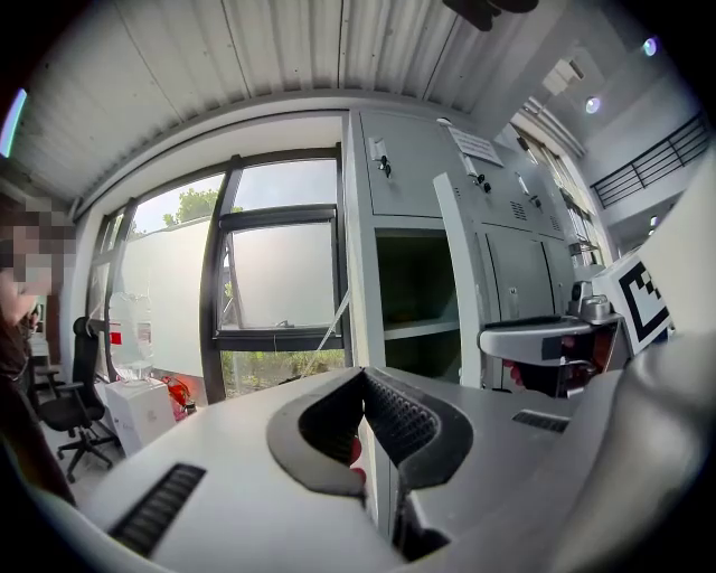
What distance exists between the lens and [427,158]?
15.08 inches

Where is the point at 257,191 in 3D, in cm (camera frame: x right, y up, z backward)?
(-81.8, 75.5, -113.8)

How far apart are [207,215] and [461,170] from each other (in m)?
1.669

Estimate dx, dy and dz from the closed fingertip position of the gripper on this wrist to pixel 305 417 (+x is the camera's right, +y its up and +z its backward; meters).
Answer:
(-0.029, 0.002, 0.056)

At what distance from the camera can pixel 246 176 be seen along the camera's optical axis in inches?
45.49

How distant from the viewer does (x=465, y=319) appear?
0.545 ft

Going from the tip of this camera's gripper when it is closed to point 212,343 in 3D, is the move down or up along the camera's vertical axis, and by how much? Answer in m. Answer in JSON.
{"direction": "down", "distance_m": 0.317}

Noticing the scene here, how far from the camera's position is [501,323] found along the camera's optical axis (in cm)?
15.1

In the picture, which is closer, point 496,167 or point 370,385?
point 370,385

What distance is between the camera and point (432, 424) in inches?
1.92

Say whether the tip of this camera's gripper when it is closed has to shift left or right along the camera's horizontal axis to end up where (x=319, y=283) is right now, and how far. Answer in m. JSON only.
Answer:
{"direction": "left", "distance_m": 0.275}

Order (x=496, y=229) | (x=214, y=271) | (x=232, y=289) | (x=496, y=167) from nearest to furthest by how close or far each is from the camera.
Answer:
(x=496, y=229), (x=496, y=167), (x=214, y=271), (x=232, y=289)

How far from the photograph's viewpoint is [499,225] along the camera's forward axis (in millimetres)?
374

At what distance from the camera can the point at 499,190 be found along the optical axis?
15.78 inches

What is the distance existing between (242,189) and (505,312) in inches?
69.76

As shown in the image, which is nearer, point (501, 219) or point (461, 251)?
point (461, 251)

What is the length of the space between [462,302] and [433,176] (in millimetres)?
371

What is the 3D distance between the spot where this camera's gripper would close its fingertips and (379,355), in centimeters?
19.2

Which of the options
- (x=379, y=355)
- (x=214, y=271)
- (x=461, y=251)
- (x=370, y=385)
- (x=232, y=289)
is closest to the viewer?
(x=370, y=385)

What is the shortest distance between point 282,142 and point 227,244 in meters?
0.945

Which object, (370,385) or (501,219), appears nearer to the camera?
(370,385)

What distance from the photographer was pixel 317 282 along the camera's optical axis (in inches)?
43.58

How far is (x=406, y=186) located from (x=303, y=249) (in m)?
0.913

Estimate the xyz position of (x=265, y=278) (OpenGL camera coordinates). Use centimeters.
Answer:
(-65.4, 5.2, -108.8)

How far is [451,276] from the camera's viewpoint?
0.482 m

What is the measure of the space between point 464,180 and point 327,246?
0.908 meters

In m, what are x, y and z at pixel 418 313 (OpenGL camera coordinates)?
(0.258, -0.124, -0.706)
